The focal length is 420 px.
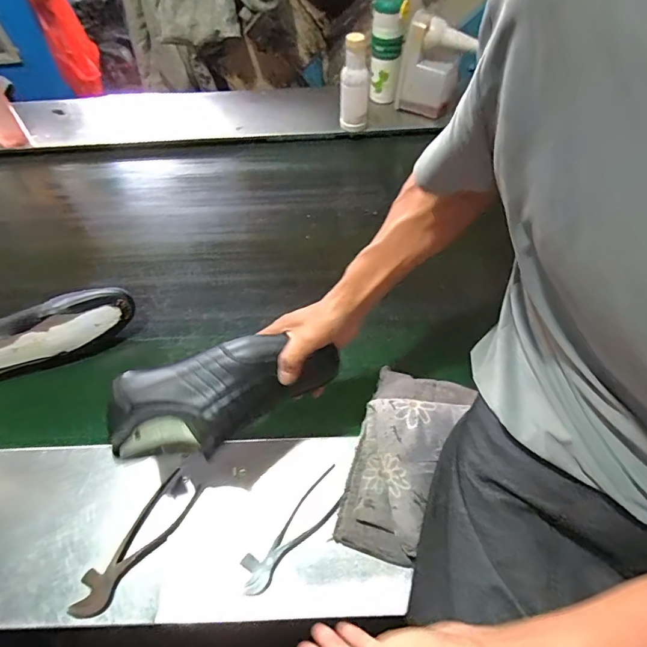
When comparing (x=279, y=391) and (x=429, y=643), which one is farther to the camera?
(x=279, y=391)

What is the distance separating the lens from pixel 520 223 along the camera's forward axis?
309mm

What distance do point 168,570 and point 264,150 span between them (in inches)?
35.81

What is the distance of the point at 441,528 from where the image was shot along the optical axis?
1.559 feet

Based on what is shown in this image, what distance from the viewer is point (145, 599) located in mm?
521

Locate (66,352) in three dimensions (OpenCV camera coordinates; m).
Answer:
(-0.443, 0.050, 0.733)

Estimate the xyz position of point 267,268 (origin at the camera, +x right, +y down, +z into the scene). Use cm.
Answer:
(-11.3, -11.1, 85.7)

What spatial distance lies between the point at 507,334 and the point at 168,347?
22.51 inches

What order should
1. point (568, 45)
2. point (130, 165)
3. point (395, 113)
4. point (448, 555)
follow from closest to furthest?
1. point (568, 45)
2. point (448, 555)
3. point (130, 165)
4. point (395, 113)

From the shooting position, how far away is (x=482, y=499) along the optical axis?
43.9 cm

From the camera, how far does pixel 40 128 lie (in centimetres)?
108.6

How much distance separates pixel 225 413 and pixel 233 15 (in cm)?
125.1

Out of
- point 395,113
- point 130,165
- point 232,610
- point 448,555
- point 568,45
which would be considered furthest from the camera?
point 395,113

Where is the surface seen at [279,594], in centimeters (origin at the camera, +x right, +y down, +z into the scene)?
(-5.3, 33.1, 52.0)

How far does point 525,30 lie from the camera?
0.227 metres

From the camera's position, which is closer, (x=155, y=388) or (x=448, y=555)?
(x=448, y=555)

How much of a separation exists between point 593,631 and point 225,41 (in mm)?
1535

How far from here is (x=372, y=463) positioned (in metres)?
0.562

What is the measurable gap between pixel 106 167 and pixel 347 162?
596 millimetres

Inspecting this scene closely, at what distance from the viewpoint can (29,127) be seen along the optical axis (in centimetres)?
107.8

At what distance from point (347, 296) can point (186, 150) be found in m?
0.773

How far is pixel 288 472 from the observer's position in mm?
601
